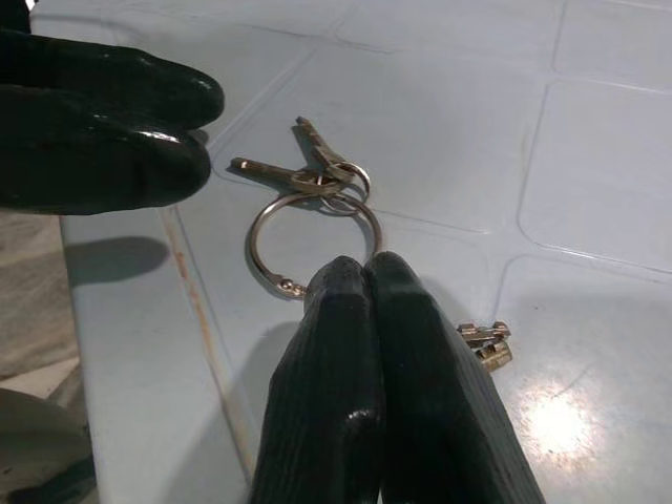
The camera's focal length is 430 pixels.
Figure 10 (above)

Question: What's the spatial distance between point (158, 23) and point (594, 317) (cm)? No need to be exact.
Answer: 23

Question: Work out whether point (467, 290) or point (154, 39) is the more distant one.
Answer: point (154, 39)

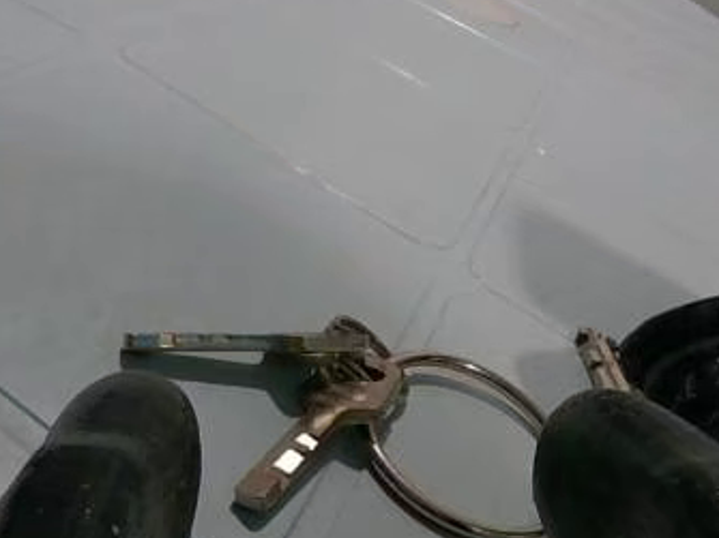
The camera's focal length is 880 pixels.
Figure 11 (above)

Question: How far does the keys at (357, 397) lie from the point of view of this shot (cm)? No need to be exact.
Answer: 14

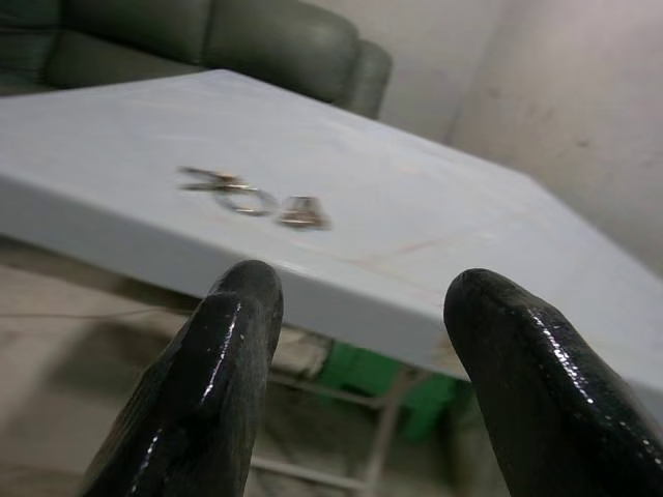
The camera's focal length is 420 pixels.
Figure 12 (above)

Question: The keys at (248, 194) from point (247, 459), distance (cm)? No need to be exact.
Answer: 28

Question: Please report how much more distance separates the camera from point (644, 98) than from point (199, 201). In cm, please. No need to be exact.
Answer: 56

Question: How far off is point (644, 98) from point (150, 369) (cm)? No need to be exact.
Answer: 107

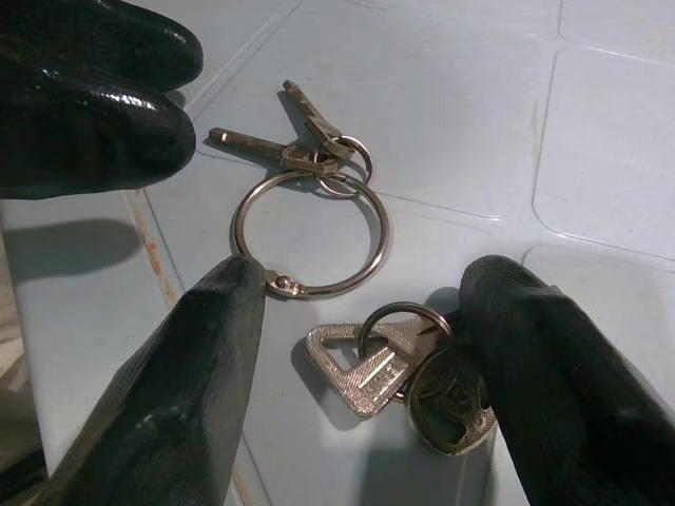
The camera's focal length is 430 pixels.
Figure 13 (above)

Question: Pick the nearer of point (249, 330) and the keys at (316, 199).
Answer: point (249, 330)

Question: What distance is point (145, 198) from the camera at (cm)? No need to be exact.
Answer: 12

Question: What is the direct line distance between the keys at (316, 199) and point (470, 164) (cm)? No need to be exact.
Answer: 6

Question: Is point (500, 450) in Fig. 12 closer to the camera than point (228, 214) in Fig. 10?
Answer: yes

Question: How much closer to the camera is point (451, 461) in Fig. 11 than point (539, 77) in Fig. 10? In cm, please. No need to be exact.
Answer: 5

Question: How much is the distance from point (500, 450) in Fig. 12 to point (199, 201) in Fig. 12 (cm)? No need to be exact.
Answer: 26

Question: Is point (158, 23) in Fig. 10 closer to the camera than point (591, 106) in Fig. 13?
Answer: no

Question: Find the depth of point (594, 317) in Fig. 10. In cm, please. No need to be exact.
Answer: 12

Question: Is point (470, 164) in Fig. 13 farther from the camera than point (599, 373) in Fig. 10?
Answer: yes

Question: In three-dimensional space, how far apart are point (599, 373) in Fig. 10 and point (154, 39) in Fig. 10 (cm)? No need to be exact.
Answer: 23

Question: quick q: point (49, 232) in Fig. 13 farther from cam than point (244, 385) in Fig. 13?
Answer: yes

